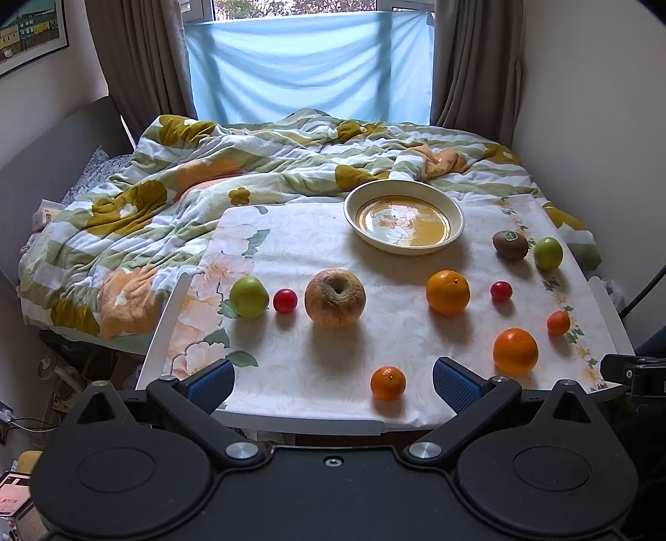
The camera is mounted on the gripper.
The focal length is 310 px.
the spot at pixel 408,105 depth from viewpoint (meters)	1.433
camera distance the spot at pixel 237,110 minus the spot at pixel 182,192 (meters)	0.515
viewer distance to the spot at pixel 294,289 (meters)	0.415
